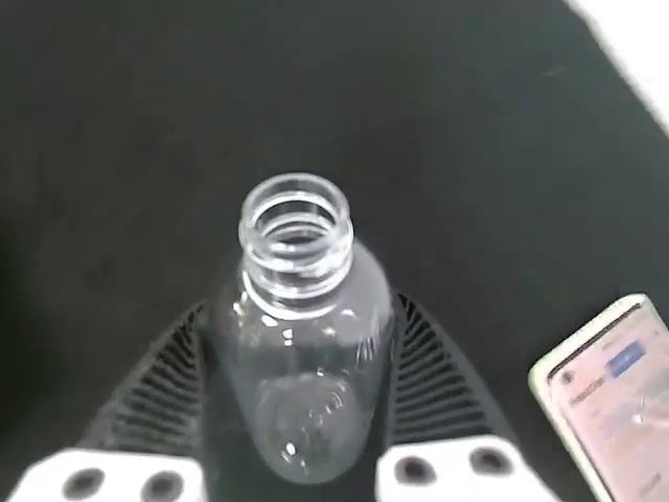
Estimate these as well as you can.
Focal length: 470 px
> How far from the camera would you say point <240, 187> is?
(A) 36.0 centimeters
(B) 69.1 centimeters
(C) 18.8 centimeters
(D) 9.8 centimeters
C
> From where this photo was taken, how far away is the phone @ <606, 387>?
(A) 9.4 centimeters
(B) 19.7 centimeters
B
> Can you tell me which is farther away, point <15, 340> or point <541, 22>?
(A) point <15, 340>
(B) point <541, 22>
B
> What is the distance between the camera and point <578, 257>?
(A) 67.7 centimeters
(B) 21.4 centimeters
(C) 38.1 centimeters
B
